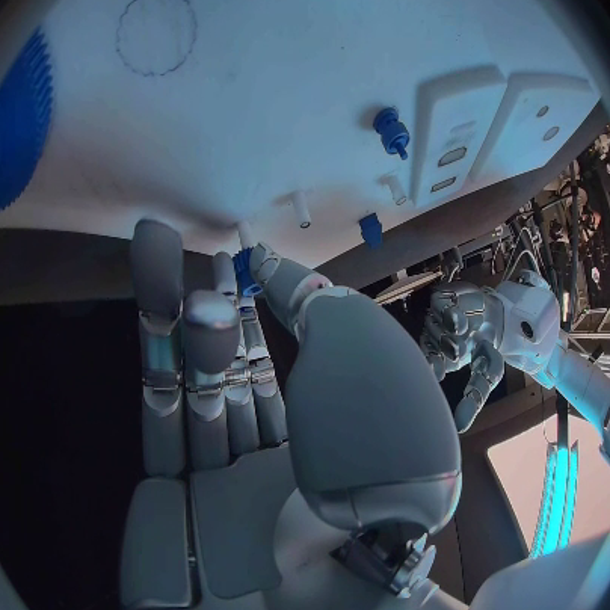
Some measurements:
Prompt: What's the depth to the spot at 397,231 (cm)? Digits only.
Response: 26.3

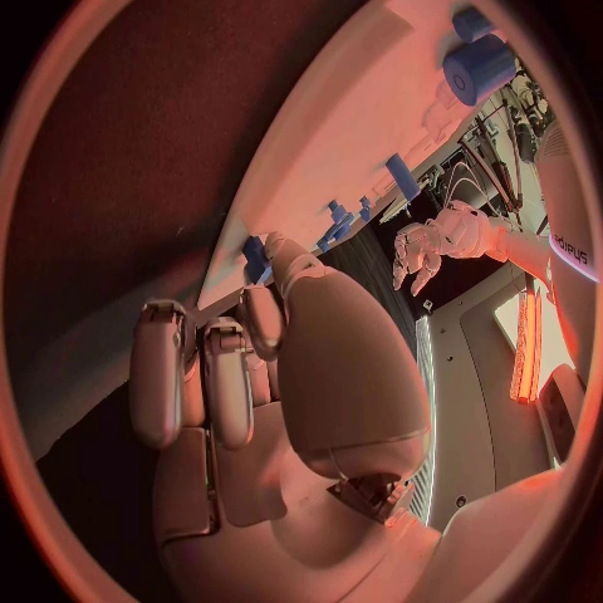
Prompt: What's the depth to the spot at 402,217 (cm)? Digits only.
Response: 219.7

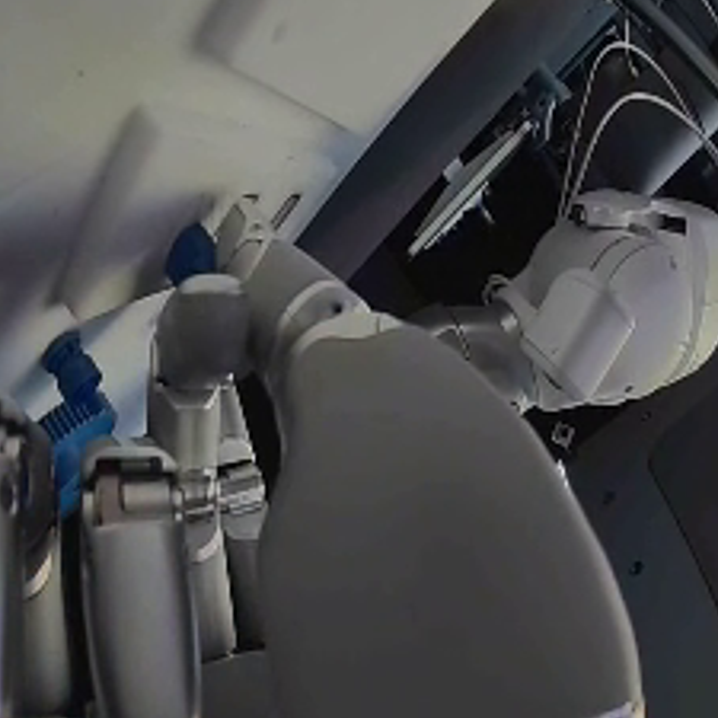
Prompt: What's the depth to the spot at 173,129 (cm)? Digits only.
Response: 8.3

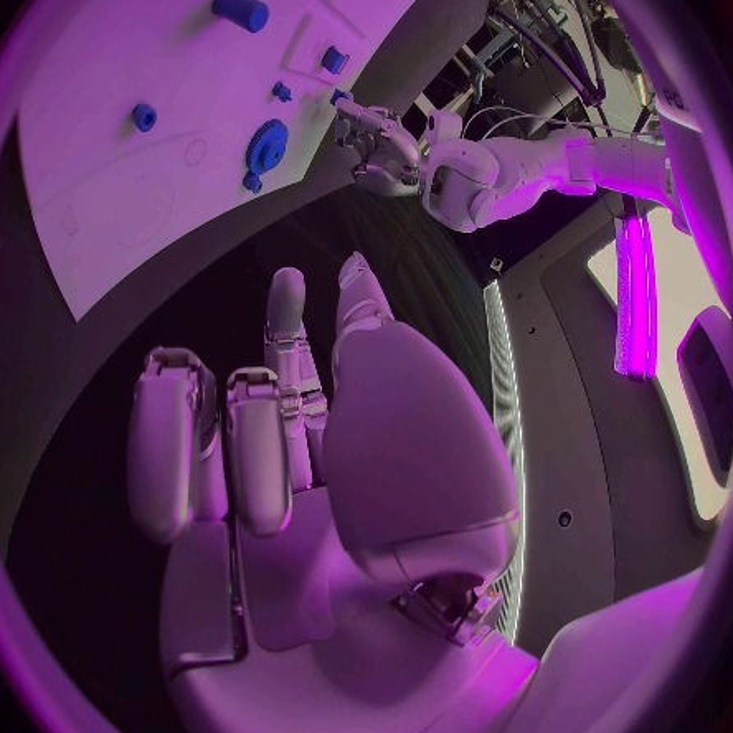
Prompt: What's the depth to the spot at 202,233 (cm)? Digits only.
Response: 22.3

